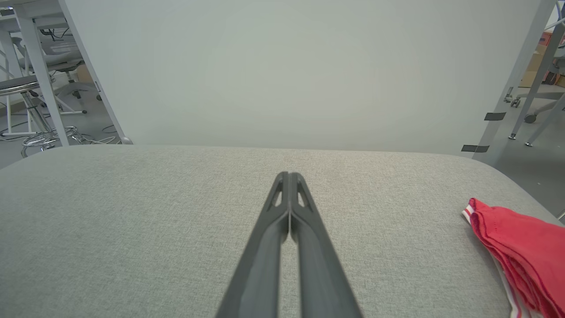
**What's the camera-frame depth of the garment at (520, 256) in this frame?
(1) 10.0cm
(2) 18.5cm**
(2)

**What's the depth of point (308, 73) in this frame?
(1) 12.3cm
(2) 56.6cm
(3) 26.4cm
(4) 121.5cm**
(2)

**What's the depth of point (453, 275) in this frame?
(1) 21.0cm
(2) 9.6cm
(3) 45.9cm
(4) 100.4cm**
(1)

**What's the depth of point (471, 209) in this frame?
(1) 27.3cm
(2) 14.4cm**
(1)

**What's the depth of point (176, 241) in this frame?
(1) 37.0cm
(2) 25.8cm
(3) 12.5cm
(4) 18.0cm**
(2)

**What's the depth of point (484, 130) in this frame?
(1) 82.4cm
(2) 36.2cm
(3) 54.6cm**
(3)

